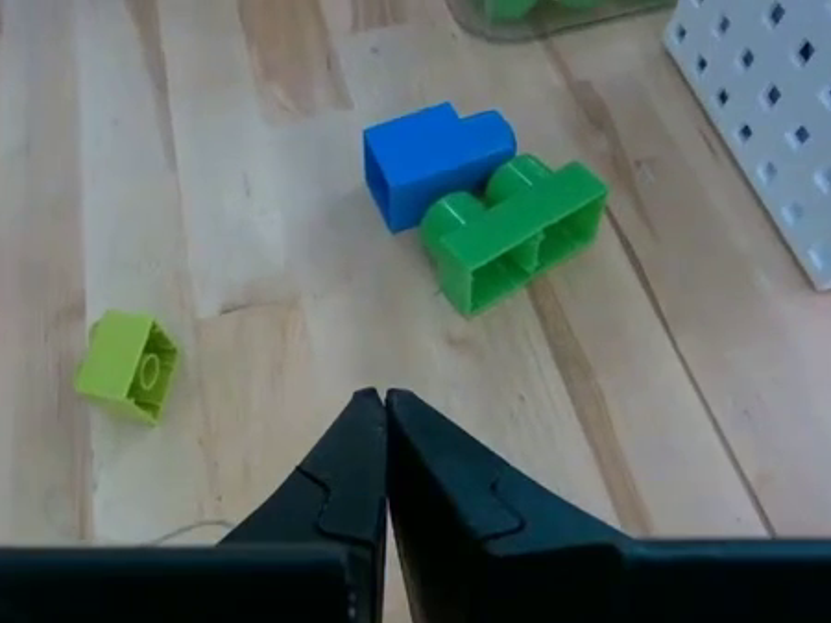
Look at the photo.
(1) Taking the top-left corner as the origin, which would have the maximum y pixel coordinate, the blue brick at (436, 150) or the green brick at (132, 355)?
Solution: The green brick
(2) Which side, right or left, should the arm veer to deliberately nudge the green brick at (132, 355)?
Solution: Left
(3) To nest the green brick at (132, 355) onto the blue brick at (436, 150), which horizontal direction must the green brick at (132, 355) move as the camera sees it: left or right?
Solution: Right
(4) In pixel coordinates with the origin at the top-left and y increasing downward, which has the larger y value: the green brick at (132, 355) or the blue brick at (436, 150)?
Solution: The green brick
